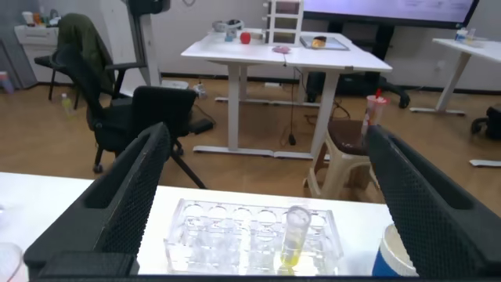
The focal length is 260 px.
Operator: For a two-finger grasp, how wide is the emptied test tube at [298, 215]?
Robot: 2.6 centimeters
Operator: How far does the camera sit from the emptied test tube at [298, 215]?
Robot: 31.7 centimeters
